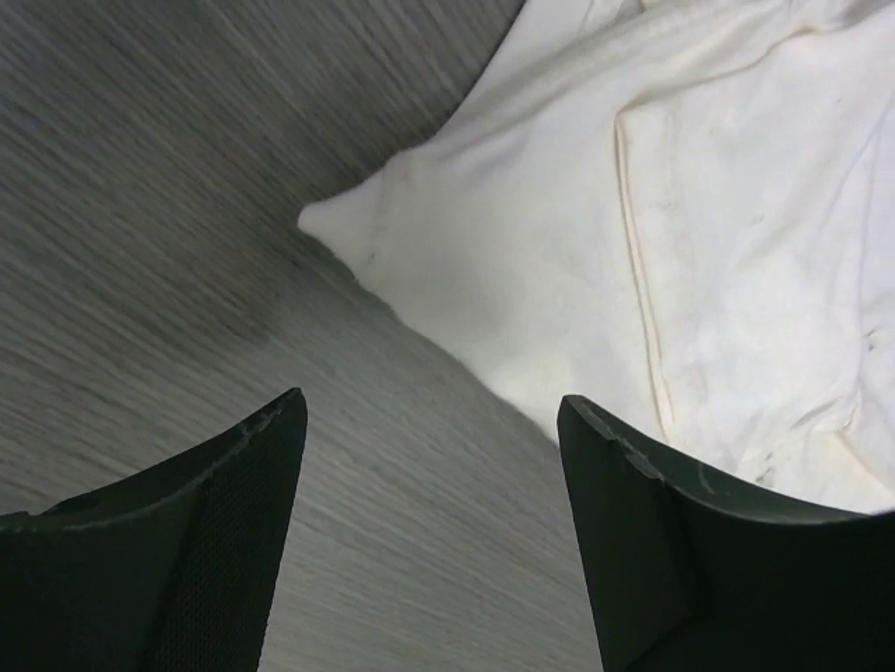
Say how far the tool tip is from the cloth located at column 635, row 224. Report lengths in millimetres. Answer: 107
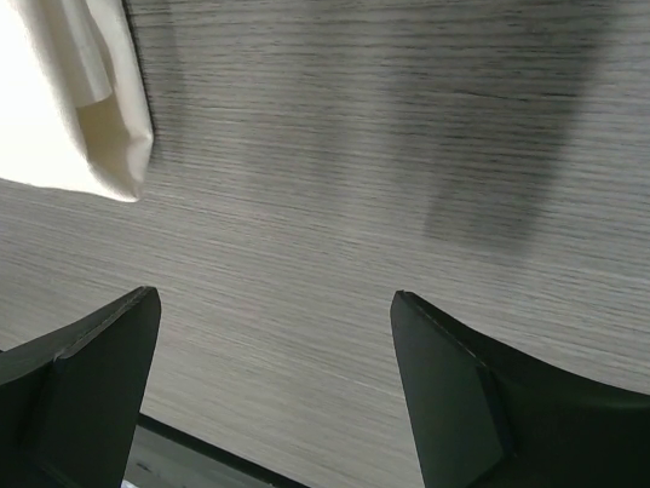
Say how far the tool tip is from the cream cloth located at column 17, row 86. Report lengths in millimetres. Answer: 112
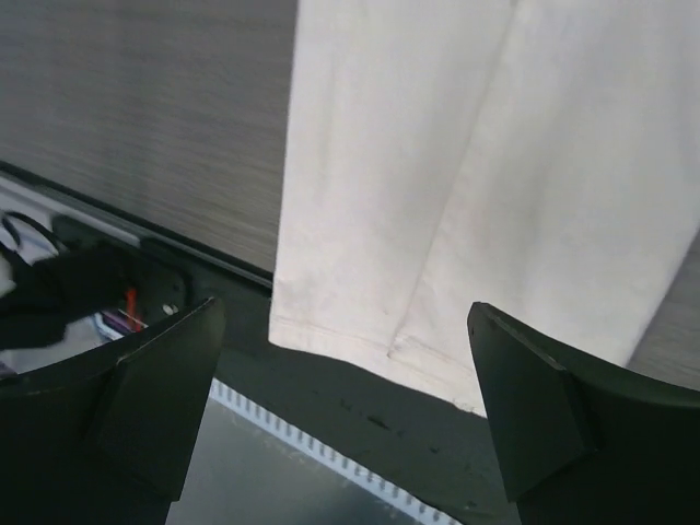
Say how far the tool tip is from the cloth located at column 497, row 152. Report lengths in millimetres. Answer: 141
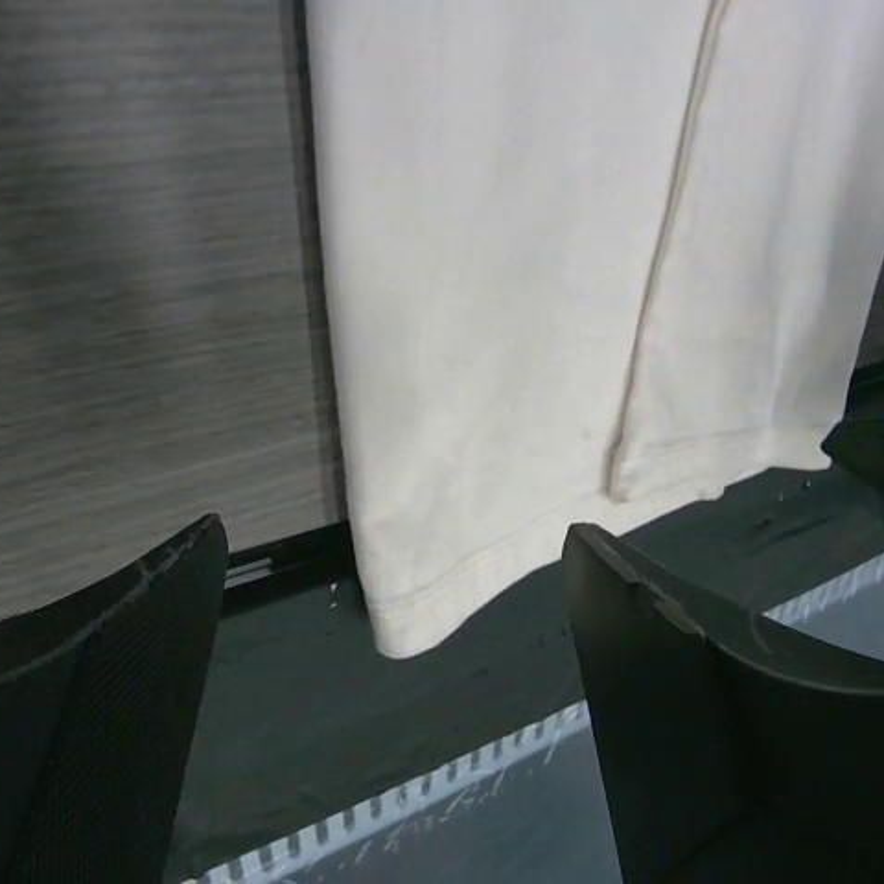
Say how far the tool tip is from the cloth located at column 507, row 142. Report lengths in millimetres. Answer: 104
